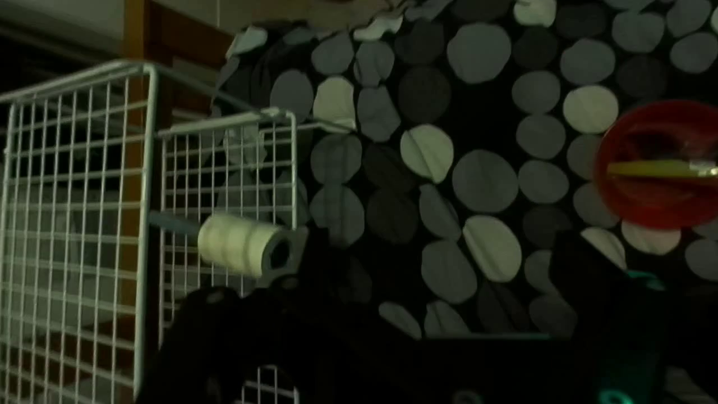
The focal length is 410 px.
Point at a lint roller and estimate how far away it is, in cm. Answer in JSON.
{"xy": [255, 247], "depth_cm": 44.0}
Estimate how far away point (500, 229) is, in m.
0.502
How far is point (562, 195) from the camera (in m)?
0.467
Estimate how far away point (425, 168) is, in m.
0.562
